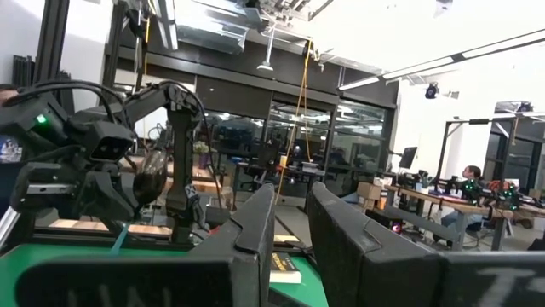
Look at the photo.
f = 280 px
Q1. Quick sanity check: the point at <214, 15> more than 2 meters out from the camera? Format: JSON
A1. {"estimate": true}

